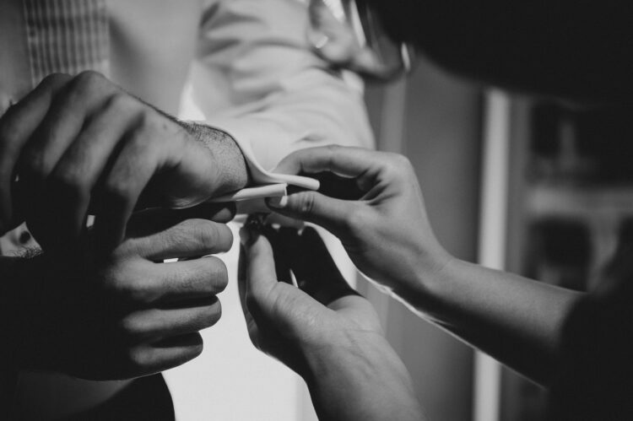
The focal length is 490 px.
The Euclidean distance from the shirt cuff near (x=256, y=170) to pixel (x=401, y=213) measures 4.5 inches.
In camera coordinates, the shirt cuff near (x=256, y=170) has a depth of 13.0 inches.
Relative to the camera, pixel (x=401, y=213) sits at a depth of 14.6 inches.
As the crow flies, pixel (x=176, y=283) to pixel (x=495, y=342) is 10.0 inches.
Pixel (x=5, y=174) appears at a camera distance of 9.4 inches.
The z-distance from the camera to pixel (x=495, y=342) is 15.6 inches.
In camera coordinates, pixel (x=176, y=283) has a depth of 11.8 inches.
